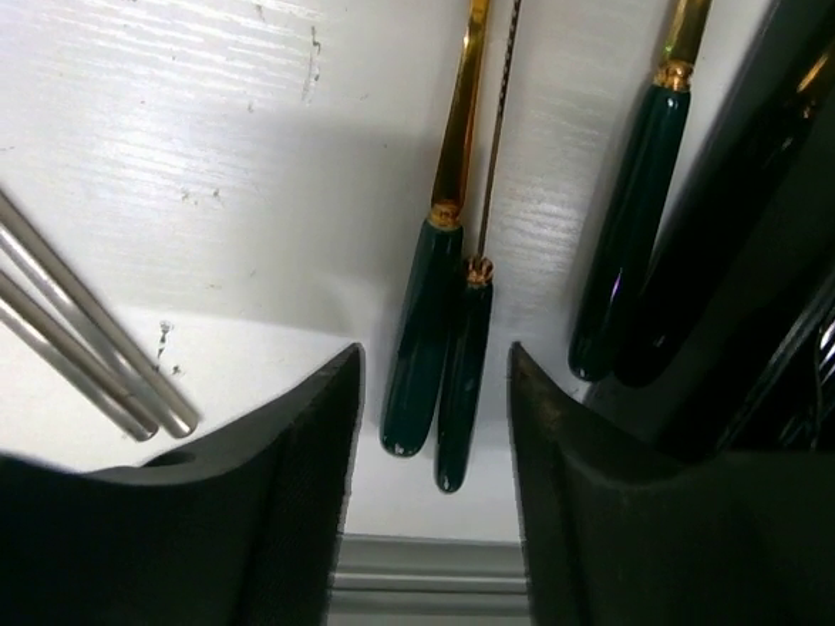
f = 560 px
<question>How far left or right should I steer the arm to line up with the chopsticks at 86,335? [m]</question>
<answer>0.090 meters left.</answer>
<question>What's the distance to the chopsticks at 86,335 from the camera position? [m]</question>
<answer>About 0.145 meters.</answer>
